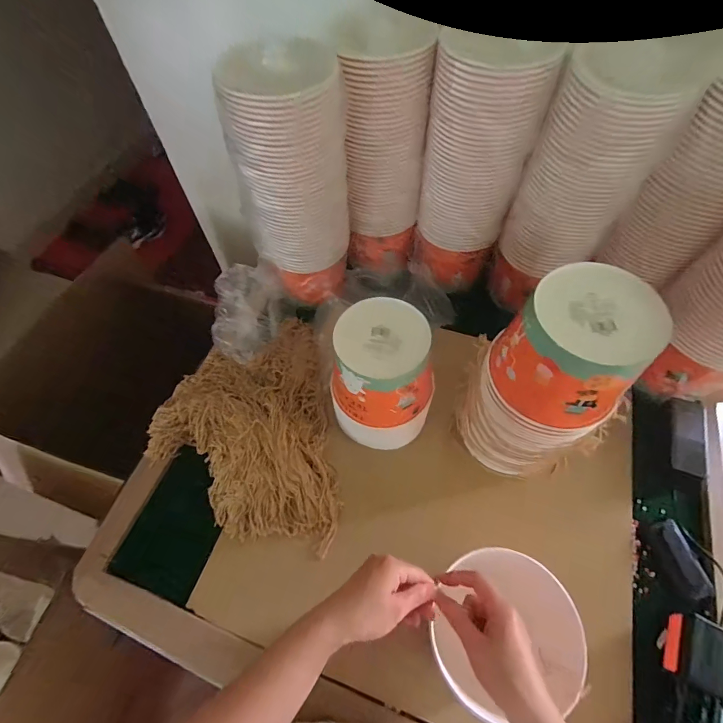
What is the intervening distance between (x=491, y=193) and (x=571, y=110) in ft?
0.48

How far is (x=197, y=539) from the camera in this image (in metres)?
0.62

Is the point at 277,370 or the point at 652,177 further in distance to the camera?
the point at 277,370

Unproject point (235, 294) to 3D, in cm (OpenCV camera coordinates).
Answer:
(-24.7, -13.1, 75.7)

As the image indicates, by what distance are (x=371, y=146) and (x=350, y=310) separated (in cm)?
28.6

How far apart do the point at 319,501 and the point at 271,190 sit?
1.572 feet

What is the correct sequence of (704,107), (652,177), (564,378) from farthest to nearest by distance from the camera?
(652,177) > (704,107) > (564,378)

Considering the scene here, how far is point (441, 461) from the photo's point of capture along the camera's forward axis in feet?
2.14

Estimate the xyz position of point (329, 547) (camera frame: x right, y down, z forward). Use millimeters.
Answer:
(-49, 283, 588)

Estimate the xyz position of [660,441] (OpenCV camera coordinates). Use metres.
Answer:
(0.494, 0.133, 0.638)

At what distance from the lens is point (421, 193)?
699 millimetres

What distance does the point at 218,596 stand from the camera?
0.56 meters

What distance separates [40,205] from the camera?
1214 mm

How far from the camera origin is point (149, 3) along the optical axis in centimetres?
87.5

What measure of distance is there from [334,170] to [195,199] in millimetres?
822

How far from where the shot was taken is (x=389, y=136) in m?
0.61

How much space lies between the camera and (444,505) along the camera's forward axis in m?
0.64

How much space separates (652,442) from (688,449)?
0.05 meters

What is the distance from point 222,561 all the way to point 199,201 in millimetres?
1101

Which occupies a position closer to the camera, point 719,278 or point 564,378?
point 564,378

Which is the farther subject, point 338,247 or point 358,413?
point 338,247

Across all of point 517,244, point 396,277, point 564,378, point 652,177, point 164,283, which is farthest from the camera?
point 164,283

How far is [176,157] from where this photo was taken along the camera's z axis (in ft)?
3.65
